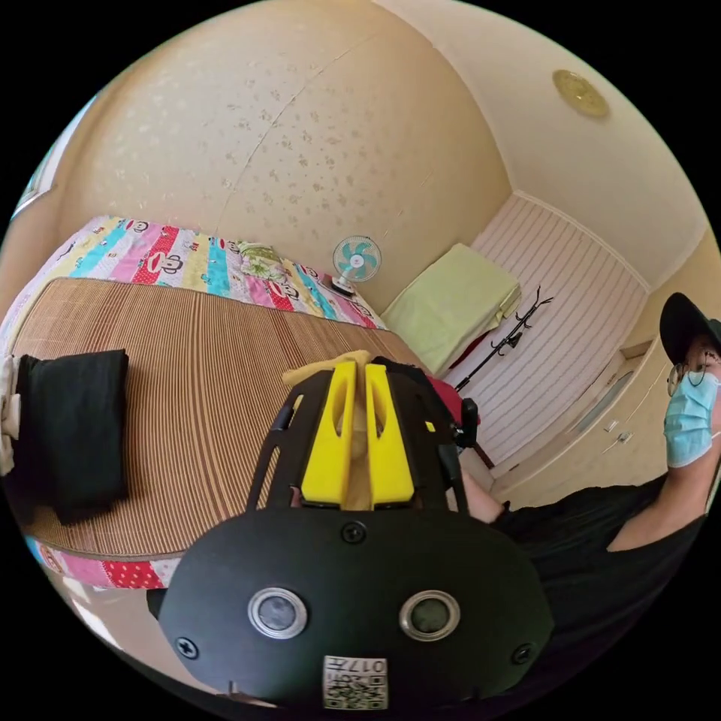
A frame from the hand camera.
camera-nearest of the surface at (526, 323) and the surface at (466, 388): The surface at (526, 323)
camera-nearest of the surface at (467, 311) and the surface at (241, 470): The surface at (241, 470)
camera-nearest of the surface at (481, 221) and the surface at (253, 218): The surface at (253, 218)
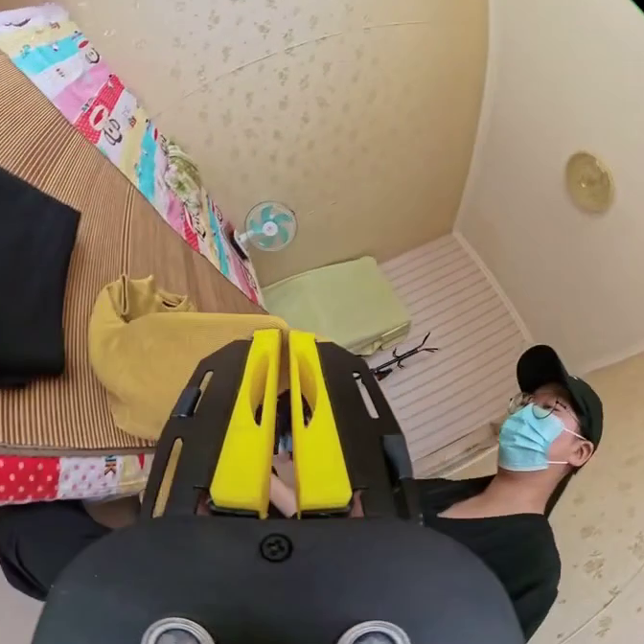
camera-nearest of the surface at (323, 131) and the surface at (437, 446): The surface at (323, 131)
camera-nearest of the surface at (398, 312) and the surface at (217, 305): The surface at (217, 305)
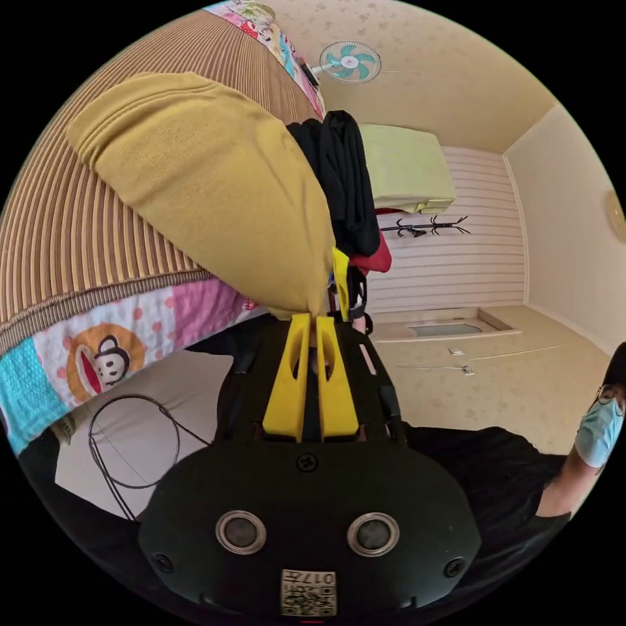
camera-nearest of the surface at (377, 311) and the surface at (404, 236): The surface at (404, 236)
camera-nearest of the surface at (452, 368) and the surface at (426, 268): The surface at (452, 368)
